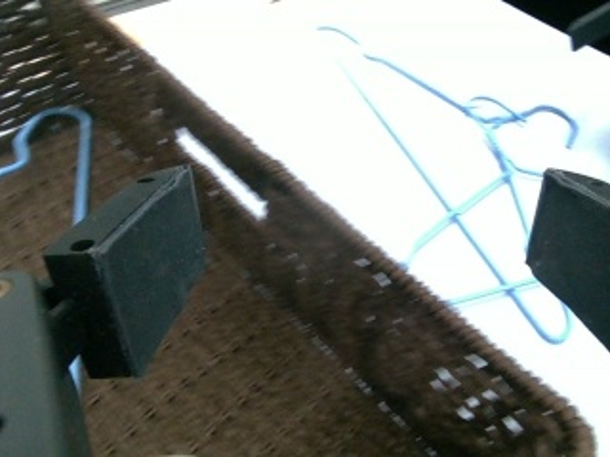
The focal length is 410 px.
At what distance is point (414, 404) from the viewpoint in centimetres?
18.7

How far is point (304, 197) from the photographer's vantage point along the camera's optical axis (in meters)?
0.16

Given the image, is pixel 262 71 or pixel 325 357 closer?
pixel 325 357

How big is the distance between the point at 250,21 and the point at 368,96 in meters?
0.17

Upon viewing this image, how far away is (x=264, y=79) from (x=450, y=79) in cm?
19.6

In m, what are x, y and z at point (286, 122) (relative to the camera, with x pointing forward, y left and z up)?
(0.363, 0.015, 0.092)

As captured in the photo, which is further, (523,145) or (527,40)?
(527,40)

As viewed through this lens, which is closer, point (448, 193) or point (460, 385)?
point (460, 385)

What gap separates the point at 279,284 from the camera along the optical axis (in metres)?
0.24

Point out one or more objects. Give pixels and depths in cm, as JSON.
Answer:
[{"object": "tray", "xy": [254, 362], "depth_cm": 23.4}]

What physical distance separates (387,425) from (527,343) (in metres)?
0.11

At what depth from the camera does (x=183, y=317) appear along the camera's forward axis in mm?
247

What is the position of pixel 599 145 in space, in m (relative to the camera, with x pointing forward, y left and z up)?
(0.379, -0.290, 0.082)

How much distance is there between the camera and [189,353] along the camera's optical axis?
9.25 inches

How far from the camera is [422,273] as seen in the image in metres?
0.28

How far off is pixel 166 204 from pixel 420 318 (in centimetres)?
9.7

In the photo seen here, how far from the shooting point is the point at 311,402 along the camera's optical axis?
0.22m

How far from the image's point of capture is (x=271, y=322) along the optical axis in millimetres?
249
